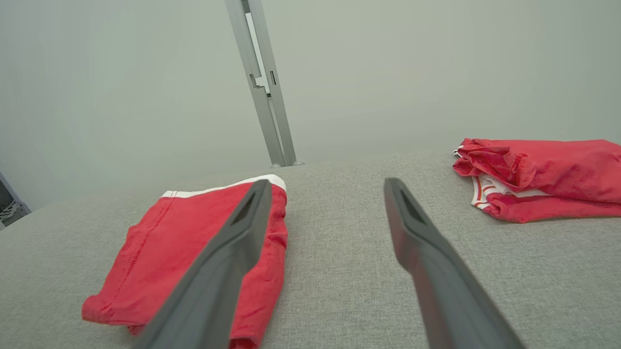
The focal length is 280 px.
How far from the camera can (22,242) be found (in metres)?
0.449

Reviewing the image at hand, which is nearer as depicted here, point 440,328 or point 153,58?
point 440,328

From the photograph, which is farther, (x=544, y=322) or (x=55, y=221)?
(x=55, y=221)

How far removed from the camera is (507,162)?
29.3cm

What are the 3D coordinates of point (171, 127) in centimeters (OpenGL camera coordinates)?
(-40.7, 13.7, -82.8)

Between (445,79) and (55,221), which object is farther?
(445,79)

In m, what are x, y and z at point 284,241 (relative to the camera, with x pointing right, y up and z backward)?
(-0.026, -0.067, -0.285)

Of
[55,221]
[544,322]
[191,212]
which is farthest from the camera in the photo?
[55,221]

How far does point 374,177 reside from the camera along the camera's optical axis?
41.4 centimetres

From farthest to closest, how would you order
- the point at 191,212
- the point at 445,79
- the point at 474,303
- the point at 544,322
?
the point at 445,79, the point at 191,212, the point at 544,322, the point at 474,303

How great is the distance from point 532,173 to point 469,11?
0.514 meters

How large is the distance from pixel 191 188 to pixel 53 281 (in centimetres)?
21.4

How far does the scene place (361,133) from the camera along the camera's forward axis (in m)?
0.777

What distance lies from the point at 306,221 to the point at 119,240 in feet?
0.856

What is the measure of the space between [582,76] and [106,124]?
4.255 ft

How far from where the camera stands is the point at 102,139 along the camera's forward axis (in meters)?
0.871

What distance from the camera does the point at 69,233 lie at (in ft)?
1.430

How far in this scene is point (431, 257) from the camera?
0.247ft

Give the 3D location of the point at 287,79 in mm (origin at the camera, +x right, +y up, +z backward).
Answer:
(-60, 248, -729)

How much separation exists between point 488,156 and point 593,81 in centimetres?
62.2

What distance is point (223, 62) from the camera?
72.6cm

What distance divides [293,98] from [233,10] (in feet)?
0.831

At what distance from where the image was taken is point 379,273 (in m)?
0.261
